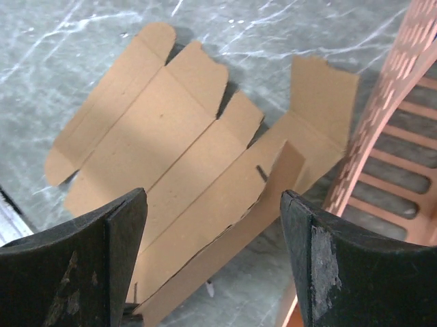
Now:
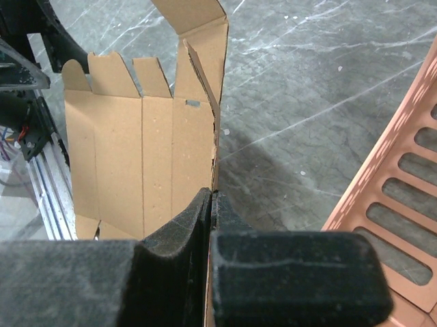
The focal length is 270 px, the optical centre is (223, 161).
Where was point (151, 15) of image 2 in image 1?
[72, 17]
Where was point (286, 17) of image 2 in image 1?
[231, 21]
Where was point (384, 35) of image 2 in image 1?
[331, 40]
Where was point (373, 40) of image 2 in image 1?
[321, 46]
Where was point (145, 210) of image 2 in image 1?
hidden
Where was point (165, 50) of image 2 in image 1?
[100, 60]
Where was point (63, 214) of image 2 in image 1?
hidden
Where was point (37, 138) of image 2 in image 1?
out of view
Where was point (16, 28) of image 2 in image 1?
out of view
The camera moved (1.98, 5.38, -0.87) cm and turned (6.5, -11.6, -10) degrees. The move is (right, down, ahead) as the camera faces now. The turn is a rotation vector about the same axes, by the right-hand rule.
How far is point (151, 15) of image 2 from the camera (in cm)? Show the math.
In image 1: (72, 17)
Lens distortion: small
Without the rotation = (72, 17) rotated by (-6.5, 11.6, 10) degrees = (163, 47)
Disparity in y = 47 - 15 = 32 px
Pixels from centre = 47 - 161 = -114 px
Depth = (focal length * move down - pixels from centre * move ahead) / disparity = (270 * 5.38 - (-114) * (-0.87)) / 32 = (1452.6 - 99.18) / 32 = 1353.42 / 32 = 42.3 cm
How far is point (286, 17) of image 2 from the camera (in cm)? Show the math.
In image 1: (231, 21)
Lens distortion: small
Without the rotation = (231, 21) rotated by (-6.5, 11.6, 10) degrees = (306, 62)
Disparity in y = 62 - 17 = 45 px
Pixels from centre = 62 - 161 = -99 px
Depth = (focal length * move down - pixels from centre * move ahead) / disparity = (270 * 5.38 - (-99) * (-0.87)) / 45 = (1452.6 - 86.13) / 45 = 1366.47 / 45 = 30.4 cm
